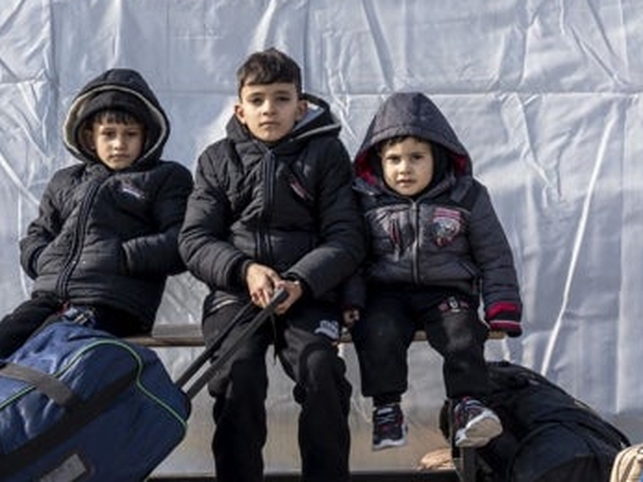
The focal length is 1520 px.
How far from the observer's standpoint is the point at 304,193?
4262 millimetres

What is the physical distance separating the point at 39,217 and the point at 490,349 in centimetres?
147

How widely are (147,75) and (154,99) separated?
1.42 ft

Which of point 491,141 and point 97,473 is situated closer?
point 97,473

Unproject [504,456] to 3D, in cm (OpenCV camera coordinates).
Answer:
(51, 60, 425)

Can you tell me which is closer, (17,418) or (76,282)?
(17,418)

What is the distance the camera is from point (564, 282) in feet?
15.9

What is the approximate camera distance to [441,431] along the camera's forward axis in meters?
4.54

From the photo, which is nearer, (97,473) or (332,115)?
(97,473)

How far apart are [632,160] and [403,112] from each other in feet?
3.08

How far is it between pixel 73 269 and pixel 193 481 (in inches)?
27.9

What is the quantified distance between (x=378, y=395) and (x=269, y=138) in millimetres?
800

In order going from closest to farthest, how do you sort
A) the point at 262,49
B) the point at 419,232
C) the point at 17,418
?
the point at 17,418
the point at 419,232
the point at 262,49

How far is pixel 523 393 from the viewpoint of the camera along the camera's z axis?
4.41 metres

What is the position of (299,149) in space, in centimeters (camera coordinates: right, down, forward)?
(-6, -26, 432)

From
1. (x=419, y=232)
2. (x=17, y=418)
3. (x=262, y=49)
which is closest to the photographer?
(x=17, y=418)

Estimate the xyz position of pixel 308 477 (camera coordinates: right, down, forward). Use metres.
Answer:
(-0.03, 0.62, 3.97)

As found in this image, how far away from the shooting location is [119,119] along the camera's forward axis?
4.55 m

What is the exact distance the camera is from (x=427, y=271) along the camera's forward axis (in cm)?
421

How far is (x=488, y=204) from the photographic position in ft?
14.2

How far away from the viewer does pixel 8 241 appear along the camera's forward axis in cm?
489

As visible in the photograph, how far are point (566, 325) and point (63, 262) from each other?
158 centimetres

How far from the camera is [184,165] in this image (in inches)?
191
